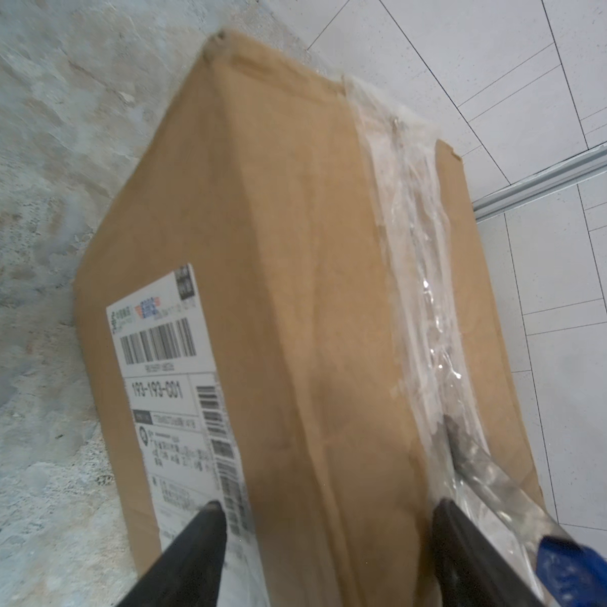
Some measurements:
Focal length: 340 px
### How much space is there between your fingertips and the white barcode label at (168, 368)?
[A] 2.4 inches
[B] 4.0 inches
A

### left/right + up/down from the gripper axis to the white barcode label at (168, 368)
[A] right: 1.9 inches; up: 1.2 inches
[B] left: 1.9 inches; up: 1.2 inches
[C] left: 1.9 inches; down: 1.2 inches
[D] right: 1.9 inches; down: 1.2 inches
B

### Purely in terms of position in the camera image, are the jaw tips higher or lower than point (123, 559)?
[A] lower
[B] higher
B

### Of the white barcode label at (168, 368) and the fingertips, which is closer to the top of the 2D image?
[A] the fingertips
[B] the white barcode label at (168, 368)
B

